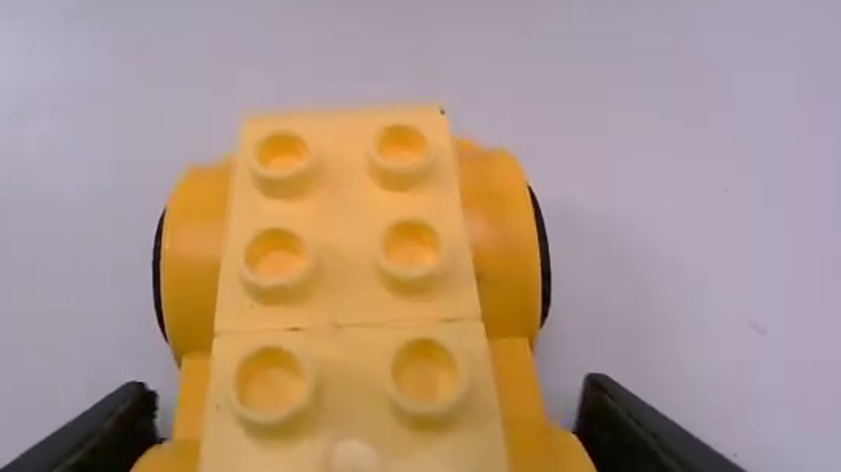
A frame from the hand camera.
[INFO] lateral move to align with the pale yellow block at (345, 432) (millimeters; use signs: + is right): -2
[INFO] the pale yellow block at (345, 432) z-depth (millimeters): 64
